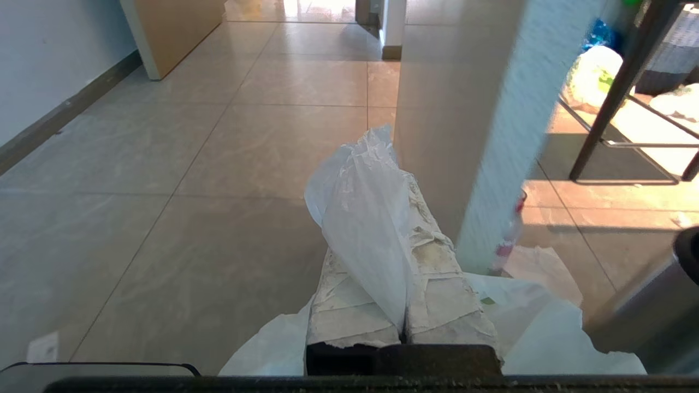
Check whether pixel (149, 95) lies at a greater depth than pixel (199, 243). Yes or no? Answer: yes
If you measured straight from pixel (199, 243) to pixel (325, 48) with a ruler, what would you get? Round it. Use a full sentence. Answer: The distance of pixel (199, 243) from pixel (325, 48) is about 5 ft.
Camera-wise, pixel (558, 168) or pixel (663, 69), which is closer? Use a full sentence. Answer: Depth-wise, of pixel (558, 168) and pixel (663, 69), the nearer is pixel (558, 168).
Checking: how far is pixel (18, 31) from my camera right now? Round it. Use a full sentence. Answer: Relative to the camera, pixel (18, 31) sits at a depth of 4 ft.
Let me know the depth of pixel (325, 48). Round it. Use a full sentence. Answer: The estimated depth of pixel (325, 48) from the camera is 7 ft.
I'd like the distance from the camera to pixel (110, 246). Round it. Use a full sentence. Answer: The distance from the camera to pixel (110, 246) is 3 ft.
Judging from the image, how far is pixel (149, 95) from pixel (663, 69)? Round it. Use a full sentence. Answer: The Euclidean distance from pixel (149, 95) to pixel (663, 69) measures 8 ft.
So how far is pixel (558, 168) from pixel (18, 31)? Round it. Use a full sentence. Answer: Pixel (558, 168) and pixel (18, 31) sit about 6 ft from each other.
